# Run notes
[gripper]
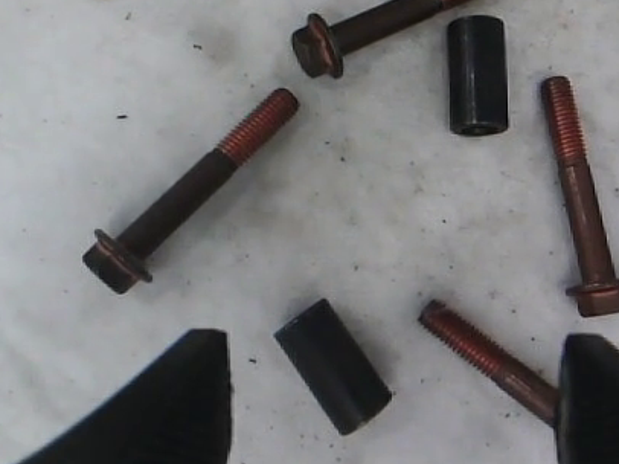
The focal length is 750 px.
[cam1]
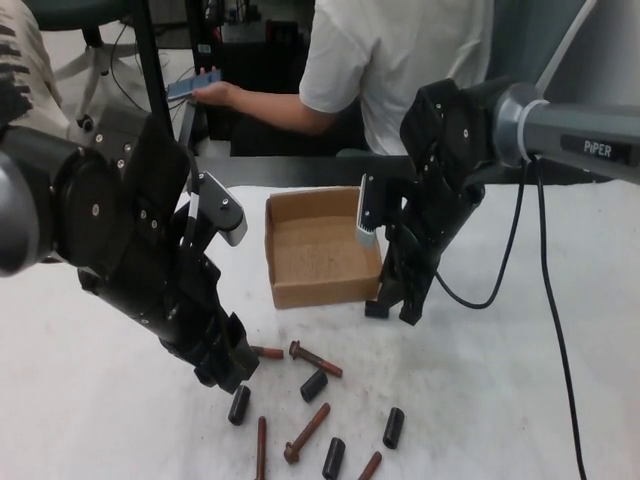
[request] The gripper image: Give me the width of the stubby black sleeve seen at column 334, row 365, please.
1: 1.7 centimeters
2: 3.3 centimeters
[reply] 1
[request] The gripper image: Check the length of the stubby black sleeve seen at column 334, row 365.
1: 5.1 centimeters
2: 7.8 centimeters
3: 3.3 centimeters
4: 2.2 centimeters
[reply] 3
